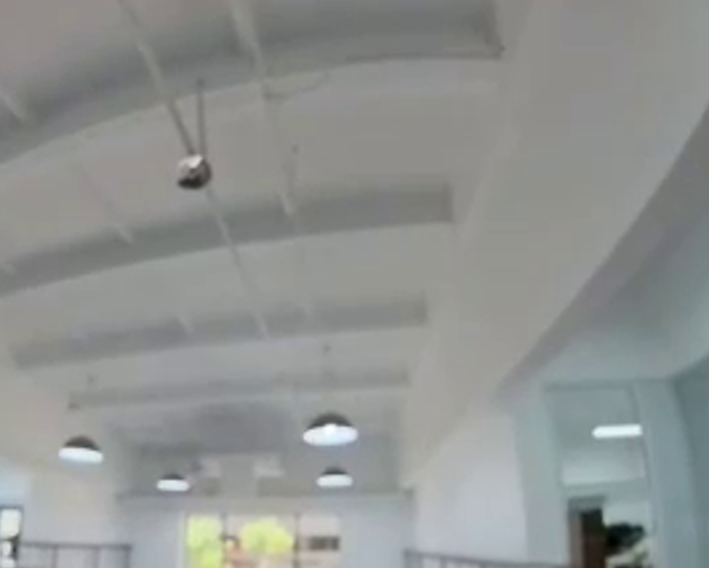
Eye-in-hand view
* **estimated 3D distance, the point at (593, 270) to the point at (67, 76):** 9.4ft
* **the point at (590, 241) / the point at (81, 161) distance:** 10.0ft
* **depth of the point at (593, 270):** 5.6ft
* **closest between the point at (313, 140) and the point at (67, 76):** The point at (67, 76)
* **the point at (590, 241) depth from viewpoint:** 5.6ft
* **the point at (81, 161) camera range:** 8.4ft
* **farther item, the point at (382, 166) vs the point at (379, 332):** The point at (379, 332)
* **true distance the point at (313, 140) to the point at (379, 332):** 7.6ft
